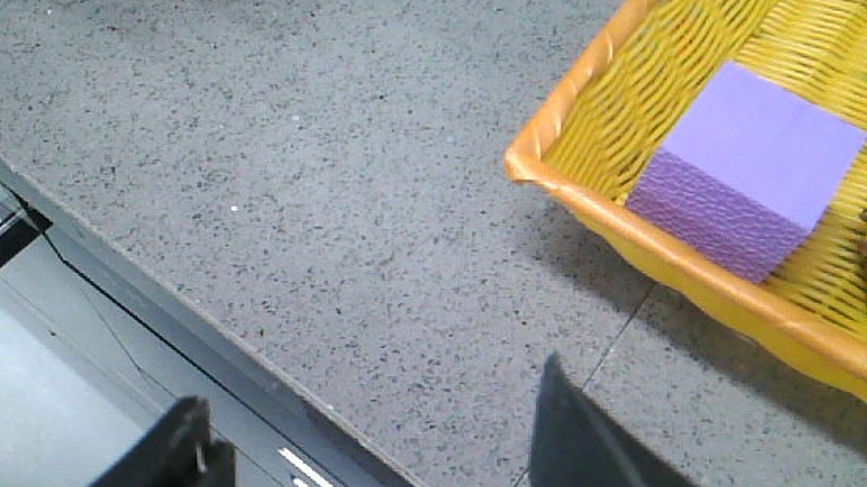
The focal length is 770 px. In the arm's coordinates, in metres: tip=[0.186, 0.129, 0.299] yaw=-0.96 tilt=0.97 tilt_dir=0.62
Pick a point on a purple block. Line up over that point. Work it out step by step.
Purple block: at (752, 169)
Spot straight below the gripper: below the picture
Gap right in the picture ≈ 0.137 m
Gap up in the picture ≈ 0.142 m
Picture right, in the arm's axes = (cos(yaw), sin(yaw)) = (cos(-0.96), sin(-0.96)) = (0.574, -0.819)
Picture up, in the arm's axes = (-sin(yaw), cos(yaw)) = (0.819, 0.574)
Move = gap right × picture right + gap up × picture up = 0.137 × (0.574, -0.819) + 0.142 × (0.819, 0.574) = (0.195, -0.031) m
Target = tip + move = (0.186, 0.129) + (0.195, -0.031) = (0.381, 0.098) m
Length of the move = √(0.195² + (-0.031)²) = 0.197 m
Lined up to begin with (within 0.02 m)? 0.197 ≥ 0.02, so no
